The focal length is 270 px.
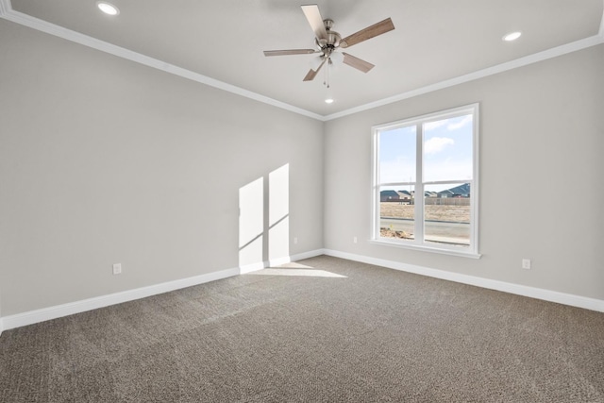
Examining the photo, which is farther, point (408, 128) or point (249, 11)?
point (408, 128)

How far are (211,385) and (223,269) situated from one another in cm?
236

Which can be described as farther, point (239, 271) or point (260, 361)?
point (239, 271)

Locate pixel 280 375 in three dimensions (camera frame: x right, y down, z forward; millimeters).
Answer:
(-146, 1190, 1835)

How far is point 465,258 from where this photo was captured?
3.80 metres

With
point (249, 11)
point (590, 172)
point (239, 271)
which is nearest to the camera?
point (249, 11)

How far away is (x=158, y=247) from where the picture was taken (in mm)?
3373

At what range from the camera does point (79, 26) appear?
2670 millimetres

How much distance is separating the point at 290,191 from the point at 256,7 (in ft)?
10.1

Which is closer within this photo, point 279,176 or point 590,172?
point 590,172

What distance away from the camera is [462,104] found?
3.81m

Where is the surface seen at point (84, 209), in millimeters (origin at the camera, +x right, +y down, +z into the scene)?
(-2309, 80, 2842)

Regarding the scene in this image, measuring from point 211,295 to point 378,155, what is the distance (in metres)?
3.61

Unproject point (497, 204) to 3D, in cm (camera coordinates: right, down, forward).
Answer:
(258, 4, 353)

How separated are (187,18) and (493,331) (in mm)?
4065

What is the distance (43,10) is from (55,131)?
107cm

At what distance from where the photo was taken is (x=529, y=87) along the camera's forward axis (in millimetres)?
3270

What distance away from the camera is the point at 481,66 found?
3484 millimetres

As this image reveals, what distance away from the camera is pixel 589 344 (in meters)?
2.21

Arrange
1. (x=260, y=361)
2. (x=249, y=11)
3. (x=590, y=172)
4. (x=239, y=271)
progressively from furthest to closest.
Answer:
(x=239, y=271), (x=590, y=172), (x=249, y=11), (x=260, y=361)

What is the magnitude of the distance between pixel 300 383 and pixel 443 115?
397 cm

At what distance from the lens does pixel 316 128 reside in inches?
218

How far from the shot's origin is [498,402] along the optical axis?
1.58m
